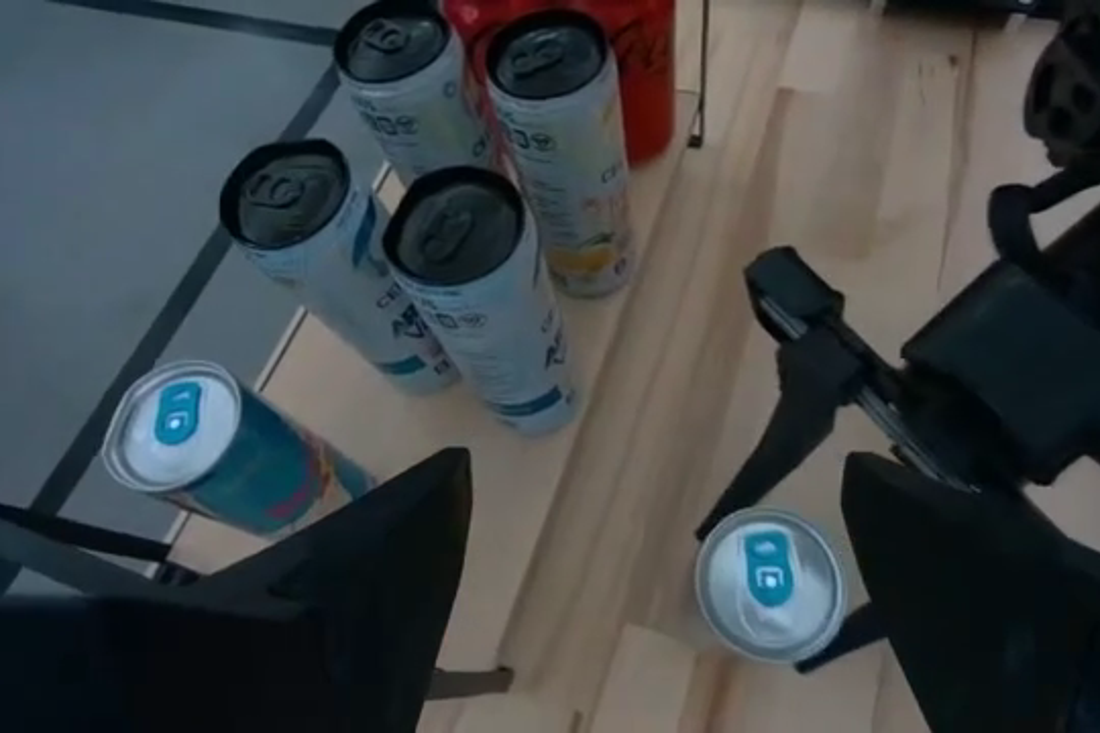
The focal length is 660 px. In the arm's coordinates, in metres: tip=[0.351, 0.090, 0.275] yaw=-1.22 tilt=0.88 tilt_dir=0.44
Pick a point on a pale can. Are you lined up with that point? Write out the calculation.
Pale can: pixel (400, 53)
Going straight down, the gripper lands at: (694, 672)
Gap right in the image ~ -0.114 m
Gap up in the image ~ 0.232 m
Image right, in the arm's axes = (cos(yaw), sin(yaw)) = (cos(-1.22), sin(-1.22)) = (0.344, -0.939)
Image up, in the arm's axes = (-sin(yaw), cos(yaw)) = (0.939, 0.344)
Move = gap right * image right + gap up * image up = -0.114 * (0.344, -0.939) + 0.232 * (0.939, 0.344) = (0.179, 0.187) m
Goal = tip + move = (0.351, 0.090) + (0.179, 0.187) = (0.530, 0.277) m
Length of the move = sqrt(0.179**2 + 0.187**2) = 0.259 m
Lined up (within 0.02 m)? 0.259 >= 0.02, so no
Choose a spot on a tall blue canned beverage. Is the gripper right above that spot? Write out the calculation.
Tall blue canned beverage: pixel (300, 214)
Going straight down, the gripper lands at: (694, 672)
Gap right in the image ~ -0.141 m
Gap up in the image ~ 0.144 m
Image right, in the arm's axes = (cos(yaw), sin(yaw)) = (cos(-1.22), sin(-1.22)) = (0.344, -0.939)
Image up, in the arm's axes = (-sin(yaw), cos(yaw)) = (0.939, 0.344)
Move = gap right * image right + gap up * image up = -0.141 * (0.344, -0.939) + 0.144 * (0.939, 0.344) = (0.087, 0.182) m
Goal = tip + move = (0.351, 0.090) + (0.087, 0.182) = (0.438, 0.272) m
Length of the move = sqrt(0.087**2 + 0.182**2) = 0.202 m
Lined up (within 0.02 m)? 0.202 >= 0.02, so no
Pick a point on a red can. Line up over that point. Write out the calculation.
Red can: pixel (644, 80)
Going straight down, the gripper lands at: (694, 672)
Gap right in the image ~ -0.009 m
Gap up in the image ~ 0.302 m
Image right, in the arm's axes = (cos(yaw), sin(yaw)) = (cos(-1.22), sin(-1.22)) = (0.344, -0.939)
Image up, in the arm's axes = (-sin(yaw), cos(yaw)) = (0.939, 0.344)
Move = gap right * image right + gap up * image up = -0.009 * (0.344, -0.939) + 0.302 * (0.939, 0.344) = (0.280, 0.112) m
Goal = tip + move = (0.351, 0.090) + (0.280, 0.112) = (0.631, 0.202) m
Length of the move = sqrt(0.280**2 + 0.112**2) = 0.302 m
Lined up to begin with (within 0.02 m)? 0.302 >= 0.02, so no
